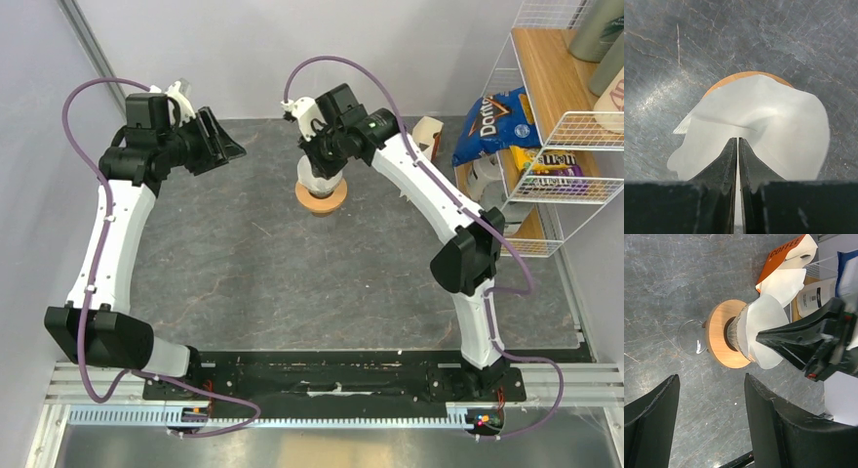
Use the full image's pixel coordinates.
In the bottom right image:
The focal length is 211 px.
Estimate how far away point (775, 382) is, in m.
0.66
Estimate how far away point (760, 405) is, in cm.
9.9
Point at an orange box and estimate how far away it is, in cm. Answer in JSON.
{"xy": [787, 253], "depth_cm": 53.5}
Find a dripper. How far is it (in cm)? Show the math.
Pixel: (718, 339)
Endpoints: (724, 301), (728, 367)
Apparent span = sqrt((728 - 724)**2 + (367 - 301)**2) = 66 px
Real span ~ 11.2 cm
Depth = focal length * real span / apparent span = 211 * 11.2 / 66 = 35.8 cm
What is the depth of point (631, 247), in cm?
40.3
